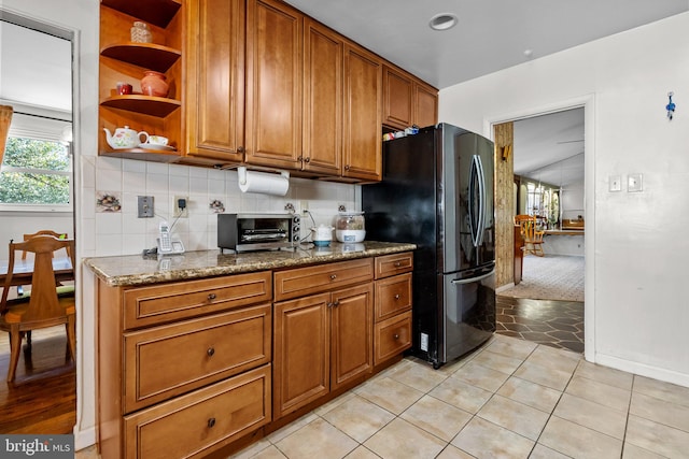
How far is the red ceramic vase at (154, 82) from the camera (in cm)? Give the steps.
Edges: (140, 85), (169, 85)
Actual size ≈ 14.2 cm
Size in pixels = 169 - 140 = 29 px
Focal length ≈ 320 px
Distance from the camera = focal length × actual size / size in pixels = 320 × 14.2 / 29 = 156.7 cm
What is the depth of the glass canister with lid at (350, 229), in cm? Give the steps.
Edges: (334, 227), (365, 227)
Actual size ≈ 23.8 cm
Size in pixels = 365 - 334 = 31 px
Distance from the camera = focal length × actual size / size in pixels = 320 × 23.8 / 31 = 245.7 cm
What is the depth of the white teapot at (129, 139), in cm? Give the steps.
Edges: (106, 140), (149, 135)
Actual size ≈ 20.9 cm
Size in pixels = √((149 - 106)² + (140 - 135)²) = 43 px
Distance from the camera = focal length × actual size / size in pixels = 320 × 20.9 / 43 = 155.5 cm
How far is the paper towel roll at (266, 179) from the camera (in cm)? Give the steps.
Edges: (237, 178), (289, 184)
Actual size ≈ 32.1 cm
Size in pixels = √((289 - 237)² + (184 - 178)²) = 52 px
Distance from the camera = focal length × actual size / size in pixels = 320 × 32.1 / 52 = 197.5 cm
